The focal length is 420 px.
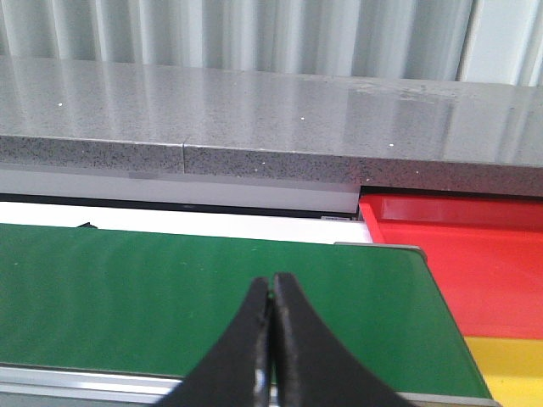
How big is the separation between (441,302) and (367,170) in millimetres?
230

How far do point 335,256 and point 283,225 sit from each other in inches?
7.32

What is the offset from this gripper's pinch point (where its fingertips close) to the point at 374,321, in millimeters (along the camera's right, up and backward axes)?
(67, -53, -162)

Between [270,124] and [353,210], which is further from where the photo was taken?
[270,124]

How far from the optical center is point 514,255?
0.489 metres

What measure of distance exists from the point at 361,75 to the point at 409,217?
63.6 cm

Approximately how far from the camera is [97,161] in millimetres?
516

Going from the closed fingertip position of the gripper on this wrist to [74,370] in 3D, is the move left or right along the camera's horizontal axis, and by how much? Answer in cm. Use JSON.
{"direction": "left", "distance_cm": 11.1}

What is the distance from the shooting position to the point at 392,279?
32.1 cm

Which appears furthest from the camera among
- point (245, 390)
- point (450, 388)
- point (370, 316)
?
point (370, 316)

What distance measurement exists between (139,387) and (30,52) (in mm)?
1131

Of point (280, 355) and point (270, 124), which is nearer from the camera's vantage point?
point (280, 355)

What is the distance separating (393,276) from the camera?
324 millimetres

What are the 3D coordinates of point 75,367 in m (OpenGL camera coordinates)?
(-0.108, -0.097, -0.235)

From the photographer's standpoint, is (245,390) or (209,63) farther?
(209,63)

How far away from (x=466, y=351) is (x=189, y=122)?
0.452 meters

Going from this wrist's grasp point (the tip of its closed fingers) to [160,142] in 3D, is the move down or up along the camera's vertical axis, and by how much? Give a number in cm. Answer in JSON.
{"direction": "up", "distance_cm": 9.5}

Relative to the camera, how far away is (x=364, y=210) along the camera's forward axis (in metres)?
0.516

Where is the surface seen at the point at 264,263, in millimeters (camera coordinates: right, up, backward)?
(-4, -56, -333)

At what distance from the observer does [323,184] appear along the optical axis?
53.1cm

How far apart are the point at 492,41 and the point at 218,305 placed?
986mm

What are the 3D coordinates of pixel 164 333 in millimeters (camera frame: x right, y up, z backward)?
(-65, -87, -261)

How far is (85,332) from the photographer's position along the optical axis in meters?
0.259

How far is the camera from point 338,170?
508 millimetres

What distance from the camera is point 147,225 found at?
51.6cm

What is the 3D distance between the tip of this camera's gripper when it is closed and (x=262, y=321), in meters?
0.030

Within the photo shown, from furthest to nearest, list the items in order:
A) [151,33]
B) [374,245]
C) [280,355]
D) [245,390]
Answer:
[151,33] → [374,245] → [280,355] → [245,390]
